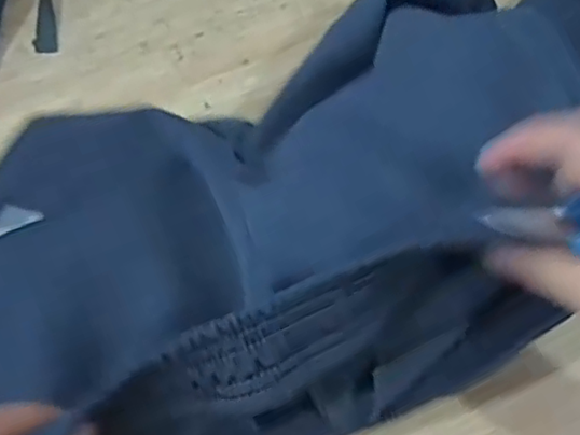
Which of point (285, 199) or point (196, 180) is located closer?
point (285, 199)

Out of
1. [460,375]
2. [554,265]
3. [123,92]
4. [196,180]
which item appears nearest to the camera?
[554,265]

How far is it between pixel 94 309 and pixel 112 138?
0.147 m

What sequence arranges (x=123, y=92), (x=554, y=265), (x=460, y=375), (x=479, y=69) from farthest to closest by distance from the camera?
(x=123, y=92) → (x=479, y=69) → (x=460, y=375) → (x=554, y=265)

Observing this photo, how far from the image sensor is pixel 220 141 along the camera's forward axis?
0.412 meters

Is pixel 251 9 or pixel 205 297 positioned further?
pixel 251 9

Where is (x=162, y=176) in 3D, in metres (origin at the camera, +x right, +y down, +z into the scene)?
(-0.073, -0.024, 0.406)

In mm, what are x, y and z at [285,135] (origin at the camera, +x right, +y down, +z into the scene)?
(-2, -46, 386)

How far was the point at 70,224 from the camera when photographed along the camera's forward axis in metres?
0.395

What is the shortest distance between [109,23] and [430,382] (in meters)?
0.365

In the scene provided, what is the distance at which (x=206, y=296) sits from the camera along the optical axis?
32.7cm

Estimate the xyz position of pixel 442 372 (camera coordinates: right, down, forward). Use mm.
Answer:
(68, 69, 303)

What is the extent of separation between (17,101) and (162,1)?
0.129 meters

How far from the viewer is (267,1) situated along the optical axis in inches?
20.59

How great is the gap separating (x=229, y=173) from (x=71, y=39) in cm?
20.7

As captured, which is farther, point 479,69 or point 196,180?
point 196,180

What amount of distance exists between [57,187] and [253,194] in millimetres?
134

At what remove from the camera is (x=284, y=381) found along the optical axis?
265 mm

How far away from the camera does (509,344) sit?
0.300m

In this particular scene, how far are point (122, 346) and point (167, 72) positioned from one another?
246 millimetres

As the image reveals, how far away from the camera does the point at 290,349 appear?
263 mm

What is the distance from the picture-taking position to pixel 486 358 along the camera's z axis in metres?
0.302

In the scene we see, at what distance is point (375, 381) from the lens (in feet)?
0.994
